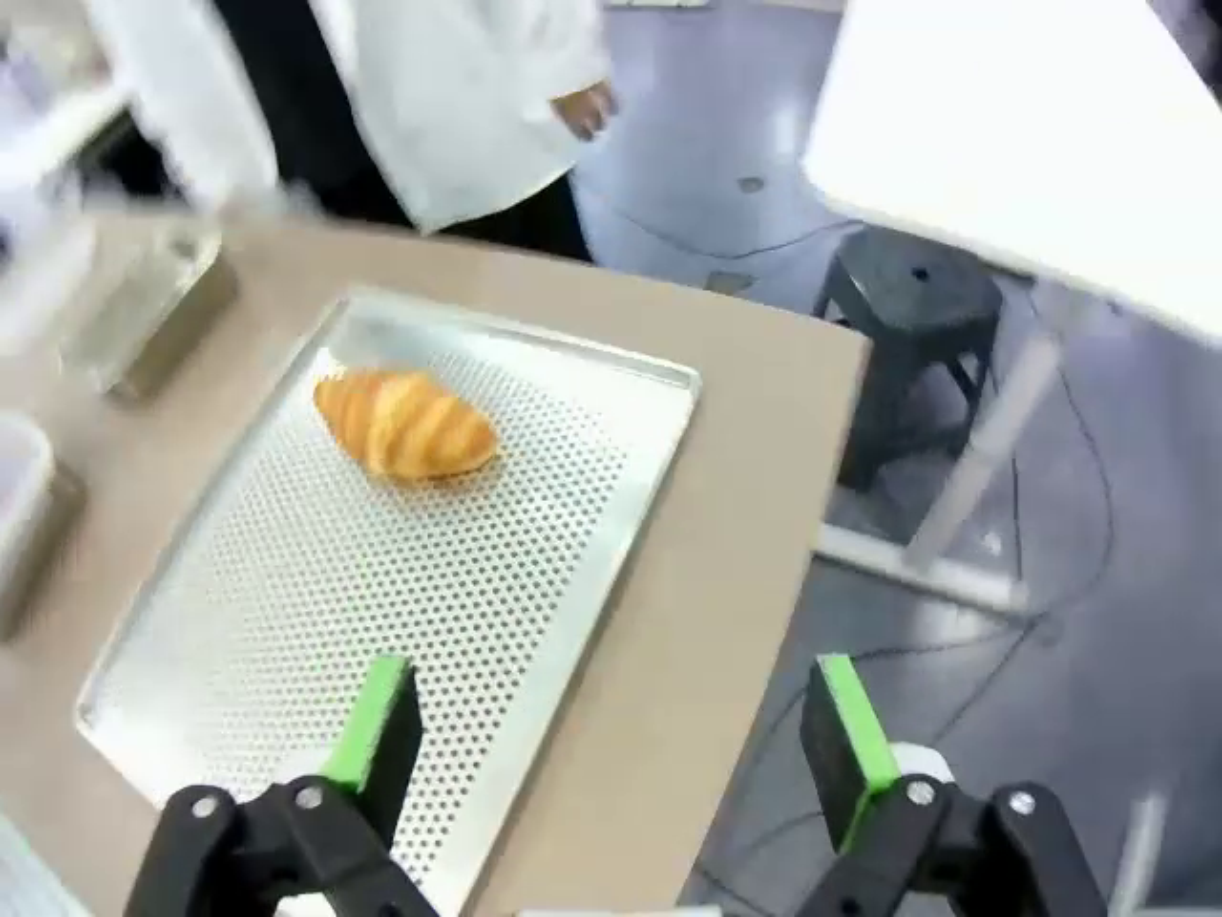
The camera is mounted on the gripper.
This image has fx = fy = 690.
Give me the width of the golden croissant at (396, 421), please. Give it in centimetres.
7 centimetres
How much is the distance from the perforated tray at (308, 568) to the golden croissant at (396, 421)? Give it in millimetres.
113 millimetres
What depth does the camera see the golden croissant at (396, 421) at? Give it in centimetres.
41 centimetres
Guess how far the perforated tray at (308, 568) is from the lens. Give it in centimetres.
42 centimetres
